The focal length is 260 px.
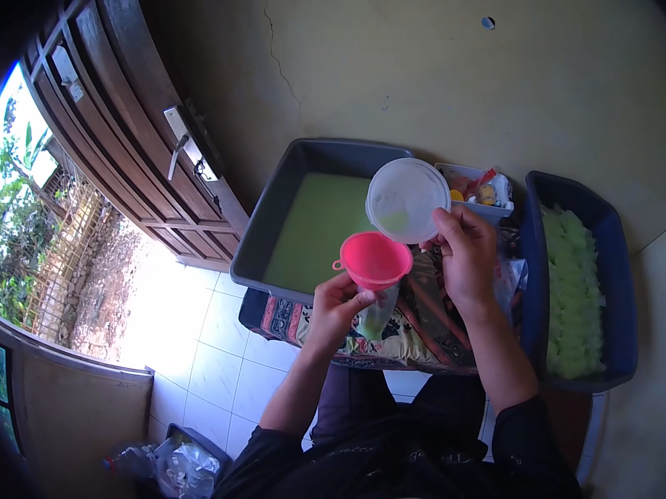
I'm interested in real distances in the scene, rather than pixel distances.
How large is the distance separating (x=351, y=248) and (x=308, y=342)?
14.3 centimetres

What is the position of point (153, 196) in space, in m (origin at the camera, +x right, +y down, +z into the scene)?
(-0.665, -0.198, 0.756)

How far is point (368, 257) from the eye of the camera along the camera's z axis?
30.8cm

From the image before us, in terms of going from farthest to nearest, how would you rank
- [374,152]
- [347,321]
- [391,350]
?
[374,152], [391,350], [347,321]

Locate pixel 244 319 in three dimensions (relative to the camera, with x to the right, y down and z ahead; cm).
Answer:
(-20.1, 15.6, 53.8)

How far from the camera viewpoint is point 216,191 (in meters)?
0.660

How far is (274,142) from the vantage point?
0.634 metres

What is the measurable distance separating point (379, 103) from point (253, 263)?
1.386 feet

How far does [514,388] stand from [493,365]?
0.191 ft

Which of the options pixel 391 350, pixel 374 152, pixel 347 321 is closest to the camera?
pixel 347 321

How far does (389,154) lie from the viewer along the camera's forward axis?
1.784 ft

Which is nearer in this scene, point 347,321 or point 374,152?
point 347,321

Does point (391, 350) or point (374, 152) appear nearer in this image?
point (391, 350)

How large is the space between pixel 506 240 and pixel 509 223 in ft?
0.179

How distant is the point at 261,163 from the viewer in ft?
2.306

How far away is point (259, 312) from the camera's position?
1.752 ft

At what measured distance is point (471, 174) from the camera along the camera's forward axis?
0.551m

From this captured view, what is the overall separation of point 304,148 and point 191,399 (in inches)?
52.48

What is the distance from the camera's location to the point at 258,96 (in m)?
0.508

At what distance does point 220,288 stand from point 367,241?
1.246 metres

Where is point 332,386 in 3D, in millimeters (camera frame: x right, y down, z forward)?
(-8, 330, 553)

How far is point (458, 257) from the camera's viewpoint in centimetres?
23.1
